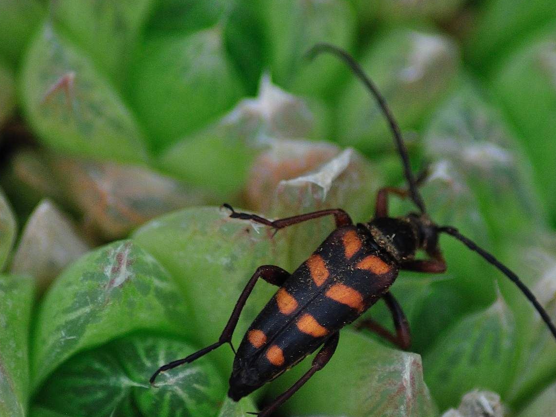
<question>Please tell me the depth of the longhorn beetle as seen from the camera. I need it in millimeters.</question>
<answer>63 millimeters</answer>
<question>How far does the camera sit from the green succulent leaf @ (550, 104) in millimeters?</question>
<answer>67 millimeters</answer>
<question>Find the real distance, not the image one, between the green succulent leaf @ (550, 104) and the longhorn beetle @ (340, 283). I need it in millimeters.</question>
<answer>19 millimeters</answer>
